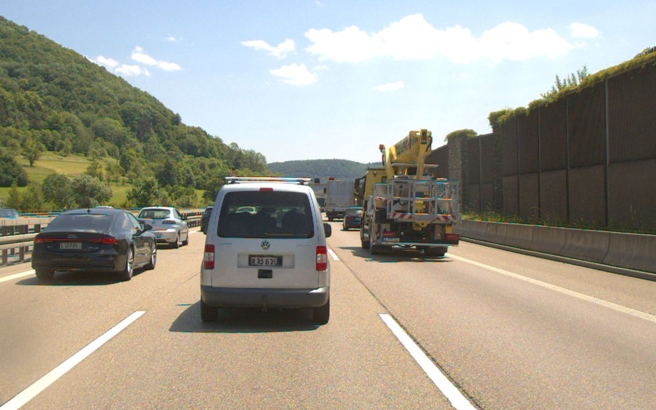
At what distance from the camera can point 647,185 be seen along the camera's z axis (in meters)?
24.4

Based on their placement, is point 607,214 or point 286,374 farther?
point 607,214

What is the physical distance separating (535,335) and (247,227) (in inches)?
148

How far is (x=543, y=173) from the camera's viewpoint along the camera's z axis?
34.5 metres

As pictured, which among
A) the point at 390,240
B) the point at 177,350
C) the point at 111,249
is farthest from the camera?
the point at 390,240

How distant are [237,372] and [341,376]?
0.97m

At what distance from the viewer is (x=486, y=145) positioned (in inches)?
1986

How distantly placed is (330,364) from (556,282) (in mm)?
10409

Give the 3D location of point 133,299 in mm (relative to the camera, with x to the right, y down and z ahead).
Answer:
(-3246, 1506, 13559)

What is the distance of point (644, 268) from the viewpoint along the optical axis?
19.5 meters

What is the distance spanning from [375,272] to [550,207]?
649 inches

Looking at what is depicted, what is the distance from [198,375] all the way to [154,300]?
620cm

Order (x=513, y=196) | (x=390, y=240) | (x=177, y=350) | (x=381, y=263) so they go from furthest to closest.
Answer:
1. (x=513, y=196)
2. (x=390, y=240)
3. (x=381, y=263)
4. (x=177, y=350)

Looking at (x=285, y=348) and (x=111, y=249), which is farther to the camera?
(x=111, y=249)

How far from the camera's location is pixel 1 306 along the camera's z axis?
12.3m

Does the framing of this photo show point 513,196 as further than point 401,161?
Yes

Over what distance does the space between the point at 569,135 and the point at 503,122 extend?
9.52 meters

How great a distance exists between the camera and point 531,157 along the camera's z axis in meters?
36.4

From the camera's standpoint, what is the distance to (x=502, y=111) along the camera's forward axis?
41.7 m

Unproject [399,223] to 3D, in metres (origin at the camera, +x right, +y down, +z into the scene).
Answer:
(2.27, 0.58, 26.23)

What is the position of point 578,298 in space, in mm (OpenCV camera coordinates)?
(4343, 1551, 14285)

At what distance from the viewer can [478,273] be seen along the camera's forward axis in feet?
64.2

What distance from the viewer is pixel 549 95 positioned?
36.2 meters
